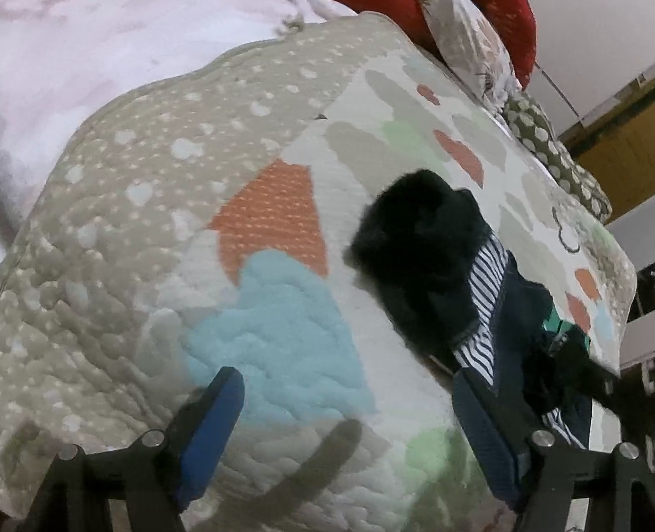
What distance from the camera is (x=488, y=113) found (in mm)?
623

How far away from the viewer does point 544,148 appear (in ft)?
2.105

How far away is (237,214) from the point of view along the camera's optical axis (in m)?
0.159

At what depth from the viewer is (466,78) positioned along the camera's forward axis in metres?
0.604

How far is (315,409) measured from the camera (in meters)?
0.147

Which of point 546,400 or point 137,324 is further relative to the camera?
point 546,400

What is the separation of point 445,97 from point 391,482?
21.30 inches

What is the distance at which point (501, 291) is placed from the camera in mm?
233

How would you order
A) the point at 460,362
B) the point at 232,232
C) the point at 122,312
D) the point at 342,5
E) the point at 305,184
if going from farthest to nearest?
the point at 342,5 > the point at 305,184 > the point at 460,362 > the point at 232,232 > the point at 122,312

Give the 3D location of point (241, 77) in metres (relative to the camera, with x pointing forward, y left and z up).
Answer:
(0.229, 0.073, 0.155)

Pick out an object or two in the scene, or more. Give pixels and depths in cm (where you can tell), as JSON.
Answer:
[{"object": "pale pink blanket", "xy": [59, 59]}, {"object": "wooden door", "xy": [652, 132]}, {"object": "pants", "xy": [437, 267], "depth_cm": 18.2}, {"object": "quilt", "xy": [150, 224], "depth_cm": 13.1}]

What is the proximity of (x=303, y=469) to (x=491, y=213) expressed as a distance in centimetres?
33.6

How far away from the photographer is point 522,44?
0.666m

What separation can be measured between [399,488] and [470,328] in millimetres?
105

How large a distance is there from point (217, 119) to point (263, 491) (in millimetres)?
219

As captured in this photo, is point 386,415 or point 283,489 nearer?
point 283,489

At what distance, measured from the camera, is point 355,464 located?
5.71 inches

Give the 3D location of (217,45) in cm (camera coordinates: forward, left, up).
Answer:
(24.0, 10.4, 20.5)
